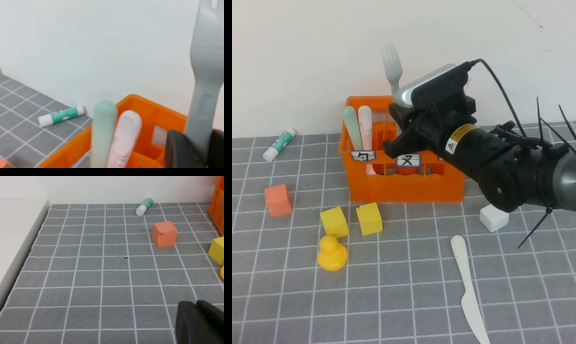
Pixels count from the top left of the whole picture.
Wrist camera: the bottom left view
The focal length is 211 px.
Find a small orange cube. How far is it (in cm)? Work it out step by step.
Position in the image: (165, 234)
Opposite edges: (152, 236), (177, 232)
Size in pixels = √((177 - 152)² + (236 - 232)²) = 25 px
Actual size ≈ 5.1 cm
Distance = focal length × actual size / size in pixels = 211 × 5.1 / 25 = 43.0 cm
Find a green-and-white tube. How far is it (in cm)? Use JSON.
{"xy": [144, 207], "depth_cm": 52.7}
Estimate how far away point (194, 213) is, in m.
0.530
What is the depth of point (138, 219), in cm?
51.8
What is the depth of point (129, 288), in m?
0.350
